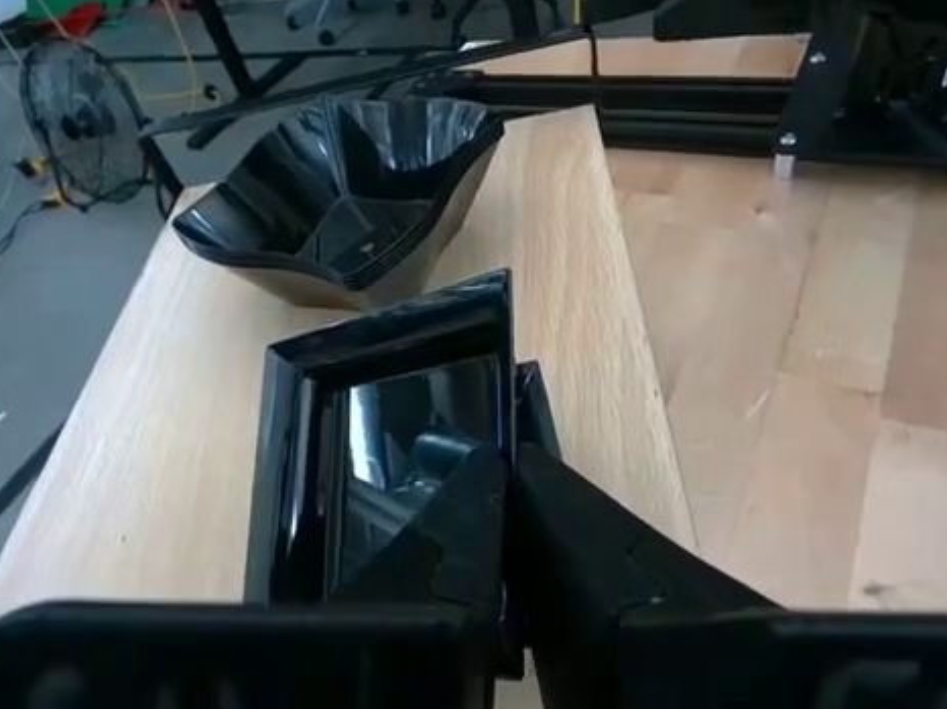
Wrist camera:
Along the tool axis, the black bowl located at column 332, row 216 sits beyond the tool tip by 6.5 inches.
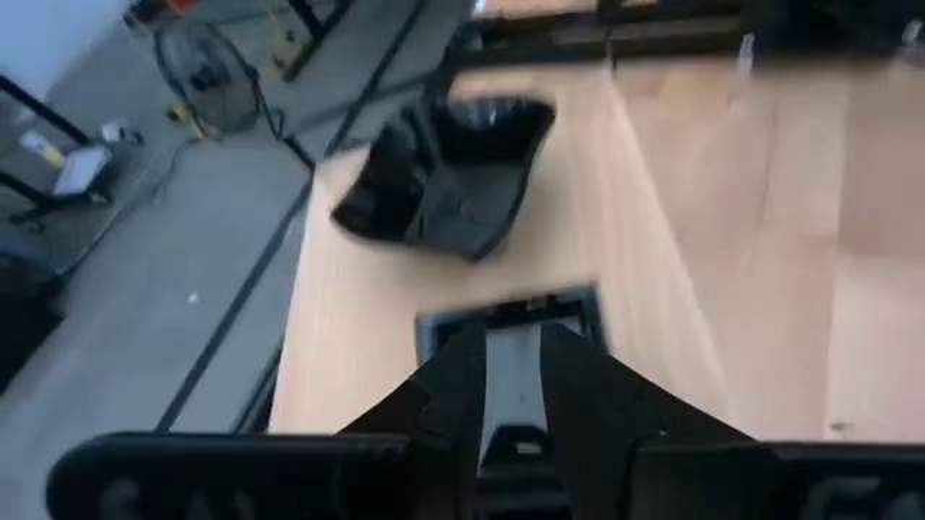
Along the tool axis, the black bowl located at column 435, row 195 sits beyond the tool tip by 6.0 inches.
